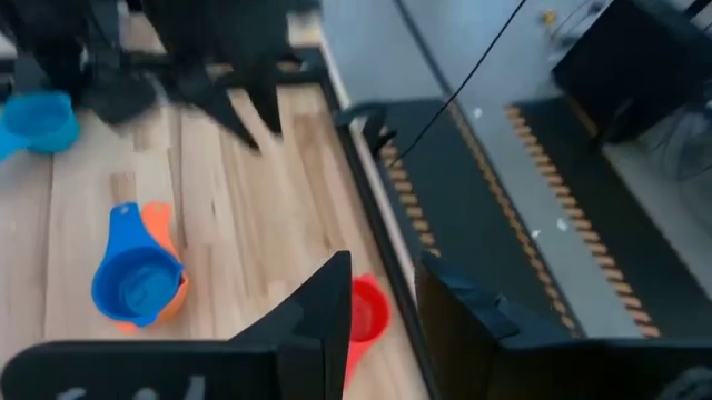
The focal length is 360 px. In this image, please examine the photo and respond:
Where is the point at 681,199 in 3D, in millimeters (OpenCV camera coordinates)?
(1800, -13, 1965)

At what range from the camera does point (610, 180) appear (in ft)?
6.303

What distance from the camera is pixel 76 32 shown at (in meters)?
0.455

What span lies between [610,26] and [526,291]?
149.7 cm

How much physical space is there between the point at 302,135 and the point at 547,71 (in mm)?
2287

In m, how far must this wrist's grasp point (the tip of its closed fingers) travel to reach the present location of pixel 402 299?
0.382

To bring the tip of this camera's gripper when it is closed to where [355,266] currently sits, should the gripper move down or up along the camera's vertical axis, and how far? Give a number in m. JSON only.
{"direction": "down", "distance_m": 0.068}

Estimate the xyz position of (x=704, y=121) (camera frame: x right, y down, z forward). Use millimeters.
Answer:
(2150, -491, 2196)

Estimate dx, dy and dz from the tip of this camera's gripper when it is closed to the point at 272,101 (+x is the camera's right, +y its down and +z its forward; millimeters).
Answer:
(-78, -102, 191)

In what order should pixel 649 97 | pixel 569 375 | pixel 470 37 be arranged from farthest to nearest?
1. pixel 470 37
2. pixel 649 97
3. pixel 569 375

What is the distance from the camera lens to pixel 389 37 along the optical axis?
84.31 inches

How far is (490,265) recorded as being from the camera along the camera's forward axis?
151.8 cm

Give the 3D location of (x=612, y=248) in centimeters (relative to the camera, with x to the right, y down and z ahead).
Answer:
(123.0, 22.1, 170.3)

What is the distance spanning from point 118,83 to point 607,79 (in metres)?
2.408

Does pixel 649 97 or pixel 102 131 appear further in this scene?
pixel 649 97

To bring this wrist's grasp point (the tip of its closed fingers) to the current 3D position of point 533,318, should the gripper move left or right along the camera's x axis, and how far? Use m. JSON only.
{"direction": "right", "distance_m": 0.022}

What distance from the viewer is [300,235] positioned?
493 millimetres

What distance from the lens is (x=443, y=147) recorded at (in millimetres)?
1784

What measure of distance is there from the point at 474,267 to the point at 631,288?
0.771 meters

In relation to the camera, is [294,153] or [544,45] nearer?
[294,153]

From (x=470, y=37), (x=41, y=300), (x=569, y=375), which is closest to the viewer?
(x=569, y=375)

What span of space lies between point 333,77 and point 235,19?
43.6 cm

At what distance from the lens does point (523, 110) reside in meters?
2.055

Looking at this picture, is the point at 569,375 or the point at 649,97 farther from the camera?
the point at 649,97

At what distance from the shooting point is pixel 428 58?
6.956 feet

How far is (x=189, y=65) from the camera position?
247mm

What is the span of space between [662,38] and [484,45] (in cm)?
90.4
